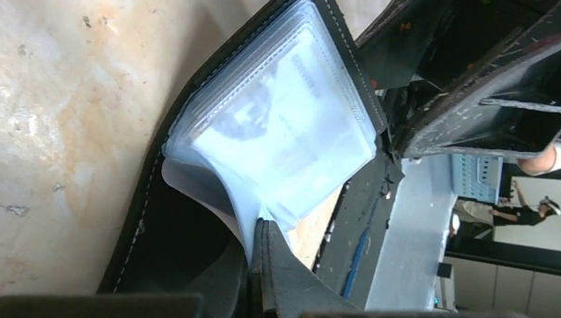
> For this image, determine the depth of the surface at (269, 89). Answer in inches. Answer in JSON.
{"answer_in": 5.6}
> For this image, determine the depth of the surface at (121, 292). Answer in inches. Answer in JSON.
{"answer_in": 4.8}
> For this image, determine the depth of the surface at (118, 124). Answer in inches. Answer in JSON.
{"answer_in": 4.7}
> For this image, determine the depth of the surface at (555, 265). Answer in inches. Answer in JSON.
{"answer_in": 151.4}
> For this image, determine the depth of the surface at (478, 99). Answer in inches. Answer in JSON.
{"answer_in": 6.1}
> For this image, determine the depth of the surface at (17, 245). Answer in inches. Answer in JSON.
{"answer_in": 3.7}
